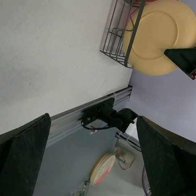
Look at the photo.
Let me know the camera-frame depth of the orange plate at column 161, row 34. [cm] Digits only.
39.4
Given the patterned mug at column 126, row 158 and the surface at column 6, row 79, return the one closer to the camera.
surface at column 6, row 79
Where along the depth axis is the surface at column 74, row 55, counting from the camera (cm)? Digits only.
42.9
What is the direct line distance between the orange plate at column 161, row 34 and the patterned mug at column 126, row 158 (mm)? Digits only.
845
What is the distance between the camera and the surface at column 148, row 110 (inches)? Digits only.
33.2
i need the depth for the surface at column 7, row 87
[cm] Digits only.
31.6
